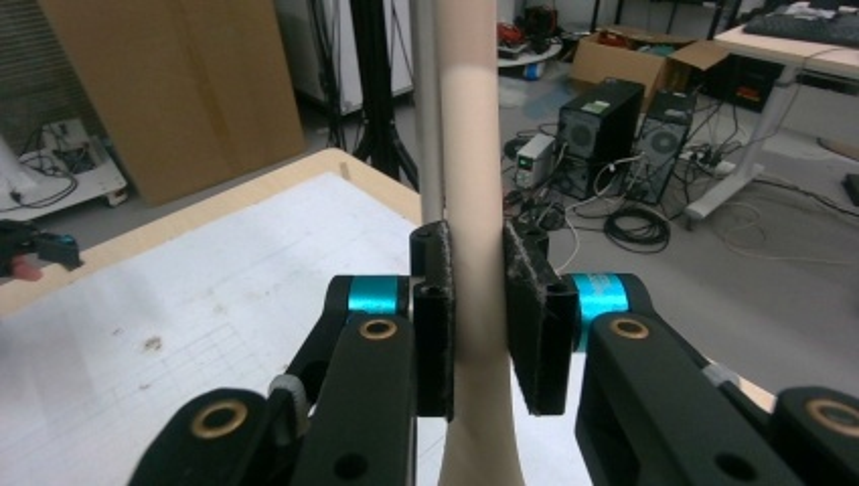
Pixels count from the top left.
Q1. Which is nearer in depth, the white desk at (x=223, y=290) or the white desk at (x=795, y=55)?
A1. white desk at (x=223, y=290)

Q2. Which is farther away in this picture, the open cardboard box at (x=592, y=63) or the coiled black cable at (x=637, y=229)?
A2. open cardboard box

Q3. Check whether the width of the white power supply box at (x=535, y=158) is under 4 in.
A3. No.

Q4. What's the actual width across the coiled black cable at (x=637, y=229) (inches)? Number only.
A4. 8.9

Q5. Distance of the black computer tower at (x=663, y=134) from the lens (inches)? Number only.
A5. 59.9

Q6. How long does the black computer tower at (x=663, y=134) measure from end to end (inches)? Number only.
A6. 16.7

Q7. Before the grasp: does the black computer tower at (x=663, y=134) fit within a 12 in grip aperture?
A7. Yes.

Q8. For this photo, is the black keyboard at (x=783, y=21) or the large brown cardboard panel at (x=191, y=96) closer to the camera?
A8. black keyboard

